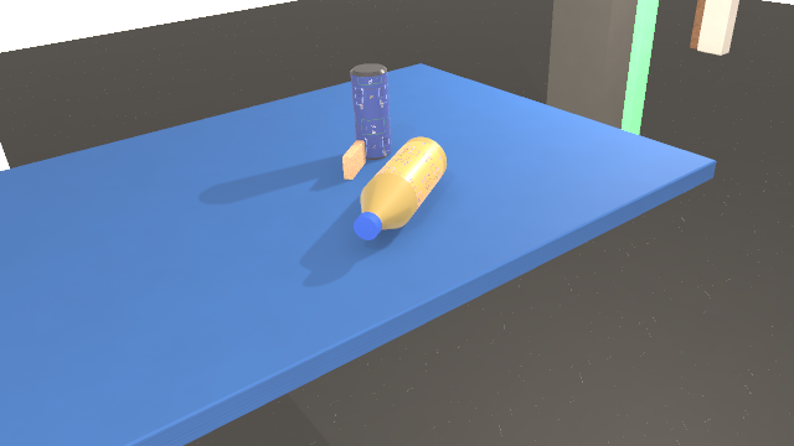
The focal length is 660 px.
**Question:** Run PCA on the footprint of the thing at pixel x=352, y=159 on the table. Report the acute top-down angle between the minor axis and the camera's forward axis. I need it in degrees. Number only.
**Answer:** 74

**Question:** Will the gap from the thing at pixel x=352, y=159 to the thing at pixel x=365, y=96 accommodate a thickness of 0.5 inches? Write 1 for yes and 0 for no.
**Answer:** 0

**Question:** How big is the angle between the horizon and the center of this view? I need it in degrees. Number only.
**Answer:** 30

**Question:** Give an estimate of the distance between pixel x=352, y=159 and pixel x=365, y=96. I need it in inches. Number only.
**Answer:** 3.7

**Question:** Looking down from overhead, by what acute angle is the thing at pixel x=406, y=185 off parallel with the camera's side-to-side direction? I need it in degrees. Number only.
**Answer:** 68

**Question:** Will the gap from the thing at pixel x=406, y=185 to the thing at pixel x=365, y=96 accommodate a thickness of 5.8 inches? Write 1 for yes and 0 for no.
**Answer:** 0

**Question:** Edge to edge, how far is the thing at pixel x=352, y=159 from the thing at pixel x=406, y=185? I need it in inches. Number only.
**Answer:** 2.6

